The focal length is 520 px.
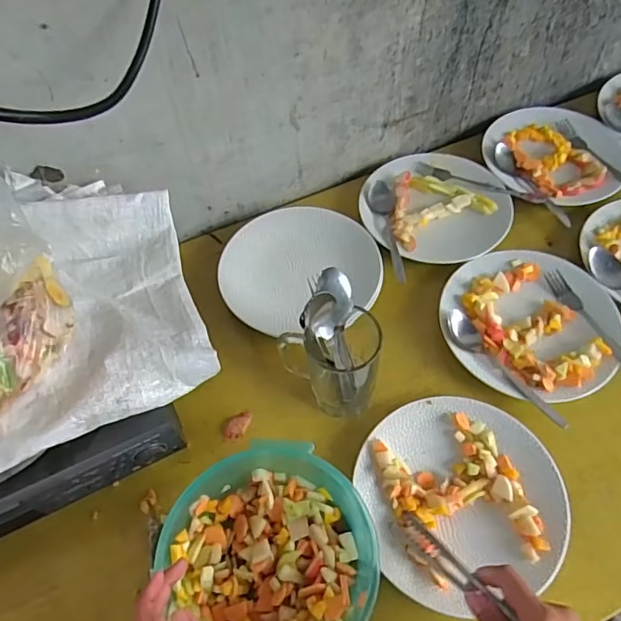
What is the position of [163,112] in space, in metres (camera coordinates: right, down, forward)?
(-0.162, -0.219, 0.577)

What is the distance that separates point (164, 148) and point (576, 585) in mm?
630

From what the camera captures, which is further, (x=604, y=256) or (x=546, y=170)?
(x=546, y=170)

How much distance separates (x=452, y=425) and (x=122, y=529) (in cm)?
36.1

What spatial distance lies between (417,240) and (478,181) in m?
0.145

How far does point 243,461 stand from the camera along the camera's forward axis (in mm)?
526

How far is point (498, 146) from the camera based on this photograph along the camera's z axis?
2.511 feet

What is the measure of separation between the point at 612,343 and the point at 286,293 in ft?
1.257

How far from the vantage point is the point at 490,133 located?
800mm

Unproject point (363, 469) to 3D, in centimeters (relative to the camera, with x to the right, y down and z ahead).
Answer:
(5.5, 16.3, 53.5)

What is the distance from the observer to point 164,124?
58.9cm

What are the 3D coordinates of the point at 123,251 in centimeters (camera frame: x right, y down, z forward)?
(-20.8, -6.5, 58.3)

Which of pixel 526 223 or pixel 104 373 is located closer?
pixel 104 373

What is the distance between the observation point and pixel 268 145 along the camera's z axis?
26.58 inches

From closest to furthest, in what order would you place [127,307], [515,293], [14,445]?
[14,445], [127,307], [515,293]

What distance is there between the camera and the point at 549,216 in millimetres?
705

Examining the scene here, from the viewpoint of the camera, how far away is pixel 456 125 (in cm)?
80.9

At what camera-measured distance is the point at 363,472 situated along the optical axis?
534mm

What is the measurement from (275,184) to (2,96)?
34.9 cm

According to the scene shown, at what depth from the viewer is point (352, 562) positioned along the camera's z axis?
0.494 metres

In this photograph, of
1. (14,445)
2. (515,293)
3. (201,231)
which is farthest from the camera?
(201,231)

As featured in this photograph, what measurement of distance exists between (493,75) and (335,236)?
34.0 centimetres

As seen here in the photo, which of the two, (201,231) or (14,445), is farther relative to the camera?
(201,231)
